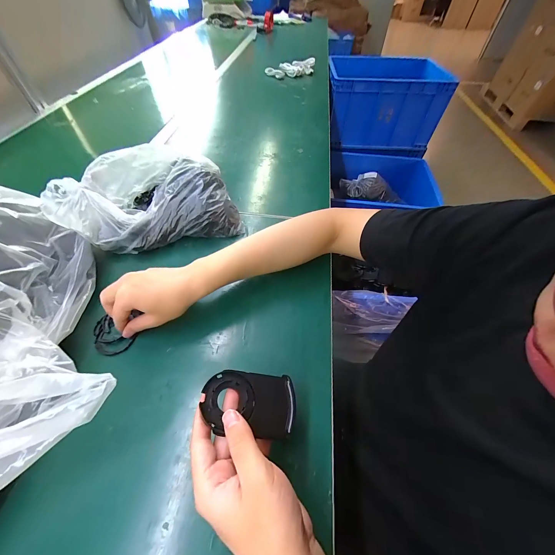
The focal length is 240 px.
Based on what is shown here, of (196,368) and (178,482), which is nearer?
(178,482)

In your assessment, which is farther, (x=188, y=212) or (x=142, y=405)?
(x=188, y=212)

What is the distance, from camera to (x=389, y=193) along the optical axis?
1.199 meters

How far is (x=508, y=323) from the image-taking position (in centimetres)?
20.1

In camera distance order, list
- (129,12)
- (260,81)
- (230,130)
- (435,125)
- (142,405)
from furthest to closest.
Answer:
1. (129,12)
2. (435,125)
3. (260,81)
4. (230,130)
5. (142,405)

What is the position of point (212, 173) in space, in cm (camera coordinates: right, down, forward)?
(-11.9, -19.1, 45.0)

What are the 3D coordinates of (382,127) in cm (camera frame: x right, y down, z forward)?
(51.8, -73.8, 120.3)

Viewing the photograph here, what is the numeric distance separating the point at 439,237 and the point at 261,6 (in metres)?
1.937

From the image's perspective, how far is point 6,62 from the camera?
683 millimetres

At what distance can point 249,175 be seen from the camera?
0.572 meters

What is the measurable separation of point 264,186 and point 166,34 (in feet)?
7.587

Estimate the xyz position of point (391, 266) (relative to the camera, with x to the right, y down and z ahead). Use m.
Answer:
(0.152, -0.015, 0.325)

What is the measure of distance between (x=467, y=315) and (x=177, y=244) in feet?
1.405

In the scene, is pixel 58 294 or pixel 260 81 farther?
pixel 260 81

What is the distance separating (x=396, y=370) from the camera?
347 millimetres

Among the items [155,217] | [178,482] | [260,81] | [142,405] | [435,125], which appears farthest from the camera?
[435,125]

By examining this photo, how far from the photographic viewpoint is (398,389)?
328mm

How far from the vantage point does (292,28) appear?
1.468m

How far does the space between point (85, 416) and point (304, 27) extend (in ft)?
6.969

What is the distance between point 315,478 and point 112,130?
4.364 feet

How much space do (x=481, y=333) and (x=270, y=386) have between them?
0.675ft

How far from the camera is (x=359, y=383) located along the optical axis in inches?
18.42

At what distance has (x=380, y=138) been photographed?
1242 millimetres
